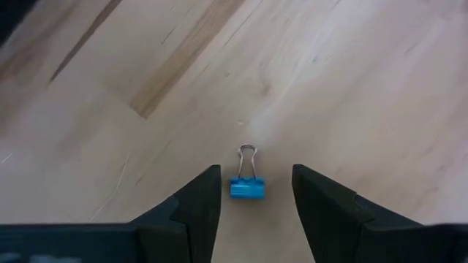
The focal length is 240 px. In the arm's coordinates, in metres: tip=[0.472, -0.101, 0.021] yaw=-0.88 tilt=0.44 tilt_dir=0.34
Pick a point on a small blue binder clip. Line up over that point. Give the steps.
Small blue binder clip: at (247, 187)
Spot straight below the gripper: (253, 173)
Error right in the image ≈ -0.004 m
Error up in the image ≈ -0.005 m
Image right, in the arm's axes = (cos(yaw), sin(yaw)) = (cos(-0.88), sin(-0.88)) = (0.637, -0.771)
Image up, in the arm's axes = (-sin(yaw), cos(yaw)) = (0.771, 0.637)
Move = error right × image right + error up × image up = -0.004 × (0.637, -0.771) + (-0.005) × (0.771, 0.637) = (-0.006, 0.000) m
New position = tip + move = (0.472, -0.101) + (-0.006, 0.000) = (0.466, -0.101) m
Distance to move = √((-0.006)² + 0.000²) = 0.006 m
Lined up before moving (within 0.02 m)? 0.006 < 0.02, so yes
